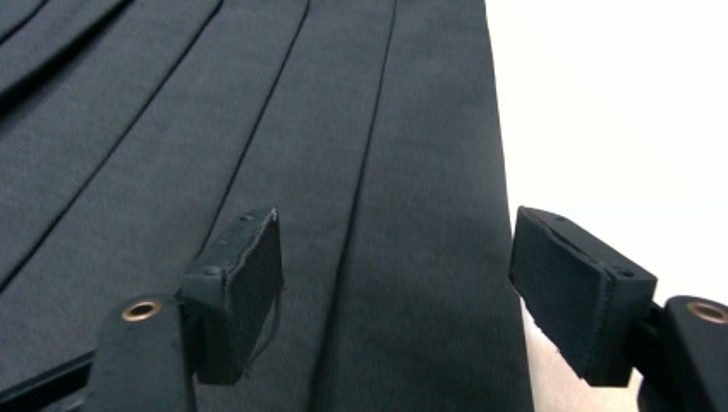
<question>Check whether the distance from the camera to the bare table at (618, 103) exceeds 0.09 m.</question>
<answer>yep</answer>
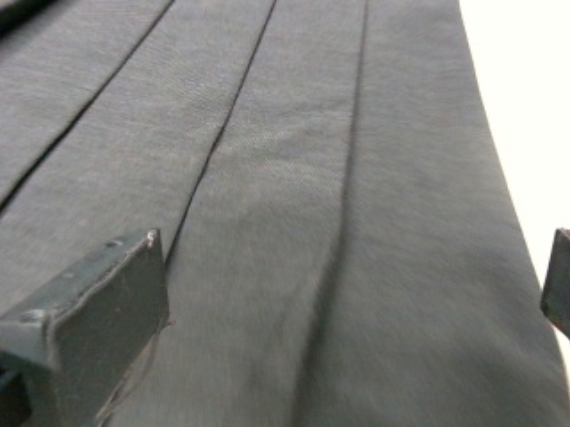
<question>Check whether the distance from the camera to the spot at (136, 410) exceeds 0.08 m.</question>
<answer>yep</answer>
